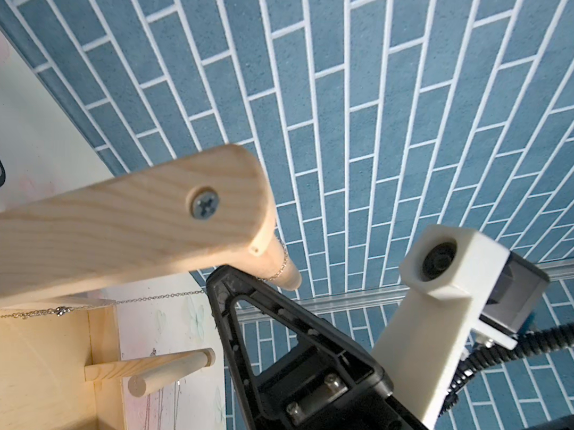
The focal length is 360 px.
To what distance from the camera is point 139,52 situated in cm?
39.2

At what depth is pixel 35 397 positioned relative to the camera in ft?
0.85

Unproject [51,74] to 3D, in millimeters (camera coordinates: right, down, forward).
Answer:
(-270, -153, 386)

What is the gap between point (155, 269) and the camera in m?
0.08

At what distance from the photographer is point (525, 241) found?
0.90 m

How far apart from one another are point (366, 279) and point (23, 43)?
2.696ft

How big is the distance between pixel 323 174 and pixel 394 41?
0.20m

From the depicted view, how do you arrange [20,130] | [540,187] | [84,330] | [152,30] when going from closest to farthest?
[20,130] → [84,330] → [152,30] → [540,187]

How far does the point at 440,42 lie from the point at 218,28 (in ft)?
0.80

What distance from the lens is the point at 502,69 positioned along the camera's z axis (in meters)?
0.52

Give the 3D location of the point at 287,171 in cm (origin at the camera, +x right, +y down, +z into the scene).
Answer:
(-0.6, -6.1, 60.7)

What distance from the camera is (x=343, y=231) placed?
30.19 inches

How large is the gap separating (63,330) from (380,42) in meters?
0.45

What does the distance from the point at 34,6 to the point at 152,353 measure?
0.43 metres

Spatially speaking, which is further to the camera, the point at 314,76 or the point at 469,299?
the point at 314,76

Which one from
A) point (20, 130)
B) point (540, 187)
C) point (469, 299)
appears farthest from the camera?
point (540, 187)

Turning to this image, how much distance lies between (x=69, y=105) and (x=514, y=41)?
0.51m

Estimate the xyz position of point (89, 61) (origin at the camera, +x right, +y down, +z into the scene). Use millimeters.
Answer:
(-220, -161, 386)

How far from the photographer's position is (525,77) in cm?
54.3

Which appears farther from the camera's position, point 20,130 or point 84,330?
point 84,330

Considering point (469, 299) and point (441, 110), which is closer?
point (469, 299)

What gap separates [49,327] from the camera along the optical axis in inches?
11.70

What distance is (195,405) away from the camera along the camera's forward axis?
2.097ft
